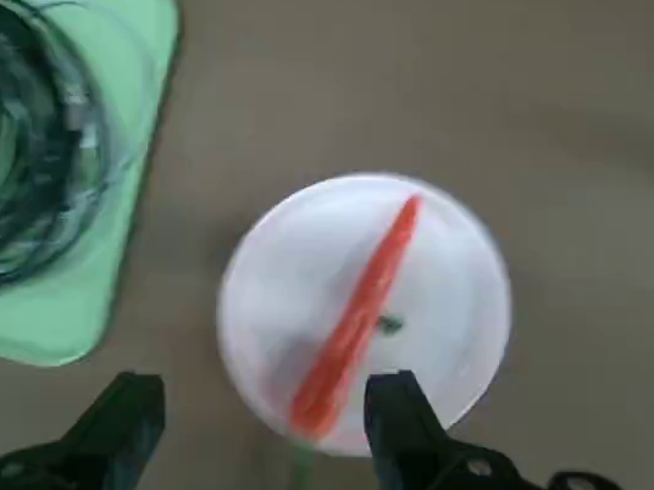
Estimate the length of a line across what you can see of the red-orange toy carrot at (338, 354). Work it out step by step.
True size ≈ 16.1 cm
Edge pixels: (303, 436), (402, 205)
Size in the image = √((402 - 303)² + (436 - 205)²) = 251 px
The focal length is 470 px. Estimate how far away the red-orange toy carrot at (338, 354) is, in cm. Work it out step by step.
Depth = focal length × true size / size in the image = 470 × 16.1 / 251 = 30.1 cm
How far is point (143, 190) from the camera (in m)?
0.314
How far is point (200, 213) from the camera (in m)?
0.315
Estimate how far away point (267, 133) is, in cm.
31.0
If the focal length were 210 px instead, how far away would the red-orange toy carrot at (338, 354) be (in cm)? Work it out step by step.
Depth = focal length × true size / size in the image = 210 × 16.1 / 251 = 13.5 cm
